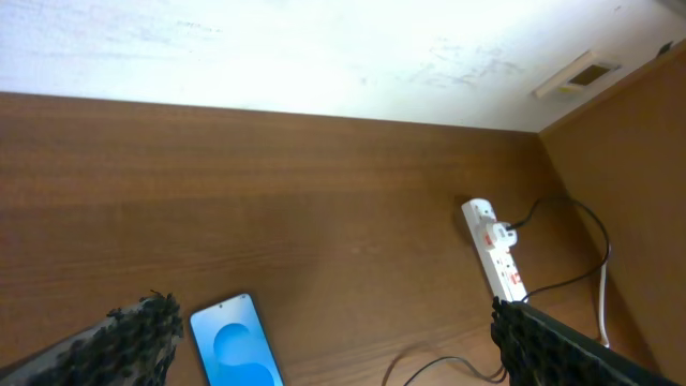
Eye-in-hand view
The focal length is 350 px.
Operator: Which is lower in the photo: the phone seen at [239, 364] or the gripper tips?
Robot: In the photo, the phone seen at [239, 364] appears lower than the gripper tips.
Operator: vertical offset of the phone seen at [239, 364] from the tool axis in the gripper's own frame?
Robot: It's 10.8 inches down.
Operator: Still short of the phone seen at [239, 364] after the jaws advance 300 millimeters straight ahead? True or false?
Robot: false
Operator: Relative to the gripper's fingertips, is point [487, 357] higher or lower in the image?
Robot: Point [487, 357] is lower in the image.
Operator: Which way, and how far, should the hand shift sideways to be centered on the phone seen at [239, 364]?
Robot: Looks like 4.6 inches left.
